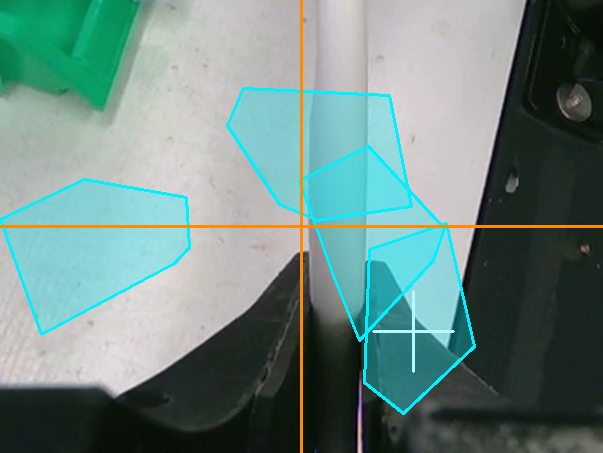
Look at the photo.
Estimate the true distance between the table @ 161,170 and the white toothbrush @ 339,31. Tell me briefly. Close to 11.2 in.
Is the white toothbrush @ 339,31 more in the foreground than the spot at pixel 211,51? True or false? True.
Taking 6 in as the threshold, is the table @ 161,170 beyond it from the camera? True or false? True.
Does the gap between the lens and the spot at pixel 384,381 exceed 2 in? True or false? True.
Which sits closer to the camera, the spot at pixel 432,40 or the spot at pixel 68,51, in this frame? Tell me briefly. The spot at pixel 68,51 is closer to the camera.
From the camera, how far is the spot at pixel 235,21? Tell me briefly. Looks like 16.1 in.
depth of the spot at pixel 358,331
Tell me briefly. Roughly 4.4 in.
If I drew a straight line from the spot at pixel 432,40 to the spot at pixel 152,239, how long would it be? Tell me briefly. ~8.9 in
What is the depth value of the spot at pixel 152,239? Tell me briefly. The depth is 14.5 in.
